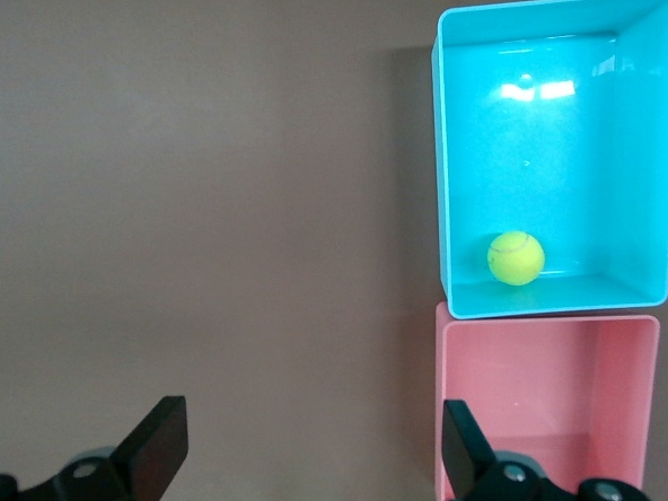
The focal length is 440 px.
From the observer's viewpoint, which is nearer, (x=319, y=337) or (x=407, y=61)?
(x=407, y=61)

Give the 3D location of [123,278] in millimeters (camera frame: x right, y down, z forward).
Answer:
(-288, 38, 604)

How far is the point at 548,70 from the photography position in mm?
522

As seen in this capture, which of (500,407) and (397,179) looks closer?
(397,179)

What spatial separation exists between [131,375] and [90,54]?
0.432 meters

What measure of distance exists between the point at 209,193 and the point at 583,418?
0.603m

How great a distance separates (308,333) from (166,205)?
255 mm

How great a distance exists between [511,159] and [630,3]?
0.193 metres

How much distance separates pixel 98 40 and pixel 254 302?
0.384 metres

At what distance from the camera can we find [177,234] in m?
0.588

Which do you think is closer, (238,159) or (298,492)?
(238,159)

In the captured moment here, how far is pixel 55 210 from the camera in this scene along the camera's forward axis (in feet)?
1.940

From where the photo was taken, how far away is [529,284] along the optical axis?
0.555 m

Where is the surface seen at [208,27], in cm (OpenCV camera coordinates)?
(-15.4, -27.3, 53.5)

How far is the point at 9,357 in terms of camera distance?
25.06 inches

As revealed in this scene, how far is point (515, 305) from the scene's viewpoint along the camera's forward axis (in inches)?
19.39

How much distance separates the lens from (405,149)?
0.550 m

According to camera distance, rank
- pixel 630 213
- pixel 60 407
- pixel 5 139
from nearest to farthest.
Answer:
pixel 630 213 < pixel 5 139 < pixel 60 407

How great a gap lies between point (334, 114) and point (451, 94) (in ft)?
0.483

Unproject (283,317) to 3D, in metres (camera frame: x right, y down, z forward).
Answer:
(-0.068, 0.092, 0.601)

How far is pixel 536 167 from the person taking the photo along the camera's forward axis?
0.546 m

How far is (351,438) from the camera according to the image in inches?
24.81

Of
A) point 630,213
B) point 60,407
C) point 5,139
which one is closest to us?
point 630,213
